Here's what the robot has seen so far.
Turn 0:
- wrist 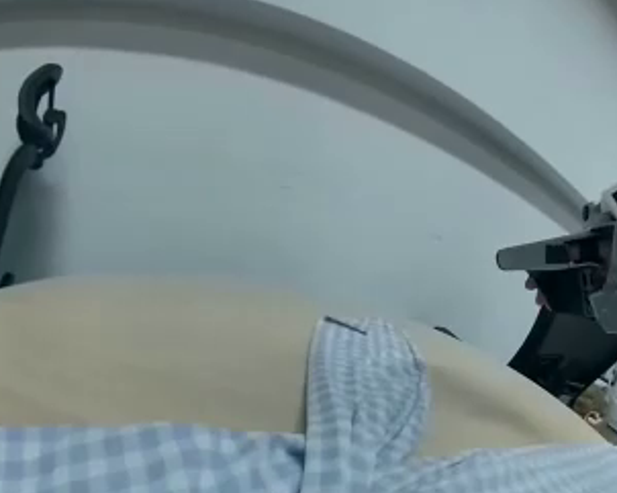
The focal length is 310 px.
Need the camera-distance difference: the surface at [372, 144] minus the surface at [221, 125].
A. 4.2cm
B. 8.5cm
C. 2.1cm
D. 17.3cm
D

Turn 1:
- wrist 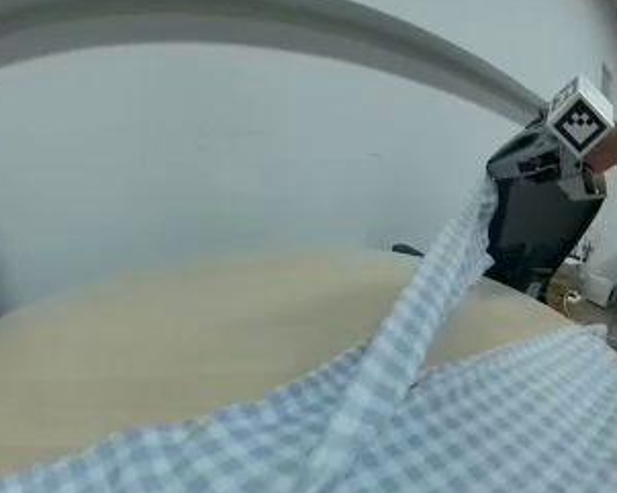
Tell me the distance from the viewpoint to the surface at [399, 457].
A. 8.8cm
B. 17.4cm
B

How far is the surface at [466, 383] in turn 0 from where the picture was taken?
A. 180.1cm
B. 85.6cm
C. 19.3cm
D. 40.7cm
D

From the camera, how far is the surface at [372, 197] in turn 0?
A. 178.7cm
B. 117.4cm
B

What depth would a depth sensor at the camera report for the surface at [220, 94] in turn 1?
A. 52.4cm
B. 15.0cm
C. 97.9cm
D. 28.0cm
C

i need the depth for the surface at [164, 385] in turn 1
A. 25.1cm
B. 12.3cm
A

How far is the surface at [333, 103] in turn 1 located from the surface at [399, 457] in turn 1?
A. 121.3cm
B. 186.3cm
A

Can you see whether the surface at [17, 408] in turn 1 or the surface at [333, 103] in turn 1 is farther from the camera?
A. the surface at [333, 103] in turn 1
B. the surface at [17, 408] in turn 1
A

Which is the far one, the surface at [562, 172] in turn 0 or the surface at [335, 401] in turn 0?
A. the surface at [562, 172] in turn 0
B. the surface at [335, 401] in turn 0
A

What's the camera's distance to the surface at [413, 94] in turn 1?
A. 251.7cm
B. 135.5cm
B

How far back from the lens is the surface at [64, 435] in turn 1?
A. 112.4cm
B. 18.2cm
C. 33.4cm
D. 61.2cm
B

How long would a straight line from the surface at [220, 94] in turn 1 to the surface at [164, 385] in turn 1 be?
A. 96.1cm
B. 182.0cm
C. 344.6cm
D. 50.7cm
A

